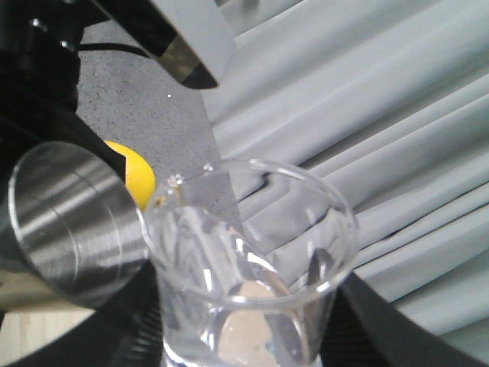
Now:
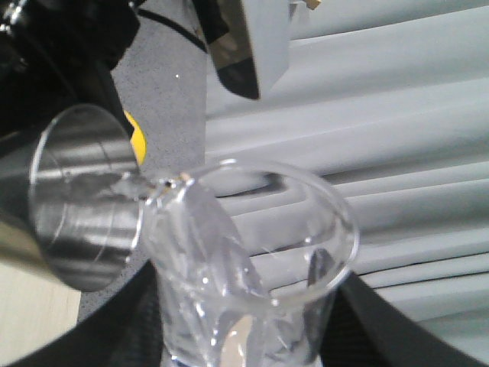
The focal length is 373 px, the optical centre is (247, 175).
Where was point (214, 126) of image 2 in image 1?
[221, 130]
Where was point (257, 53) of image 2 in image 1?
[190, 43]
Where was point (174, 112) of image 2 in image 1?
[178, 130]
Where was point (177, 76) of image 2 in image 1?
[169, 95]
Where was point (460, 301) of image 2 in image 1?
out of view
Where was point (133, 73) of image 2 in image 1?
[126, 108]
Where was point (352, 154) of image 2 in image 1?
[362, 110]
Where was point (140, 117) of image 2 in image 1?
[146, 146]
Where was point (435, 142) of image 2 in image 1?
[441, 68]
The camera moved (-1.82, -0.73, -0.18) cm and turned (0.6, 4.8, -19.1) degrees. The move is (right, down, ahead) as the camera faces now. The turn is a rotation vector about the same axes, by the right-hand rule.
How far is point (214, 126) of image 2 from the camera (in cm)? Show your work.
Match in image 1: (221, 130)
Lens distortion: small
With the camera's turn undone = (221, 130) rotated by (-0.6, -4.8, 19.1) degrees = (206, 122)
Disparity in x = 206 - 214 = -8 px, too small to triangulate
Estimated depth: about 80.8 cm
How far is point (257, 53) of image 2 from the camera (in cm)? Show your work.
Match in image 1: (190, 43)
Lens distortion: small
With the camera's turn undone = (190, 43) rotated by (-0.6, -4.8, 19.1) degrees = (205, 29)
Disparity in x = 205 - 257 = -52 px
Pixels from centre = 205 - 247 = -42 px
Depth = (focal length * move right - pixels from centre * move ahead) / disparity = (373 * (-1.82) - (-42) * (-0.18)) / (-52) = (-678.86 - 7.56) / (-52) = -686.42 / (-52) = 13.2 cm
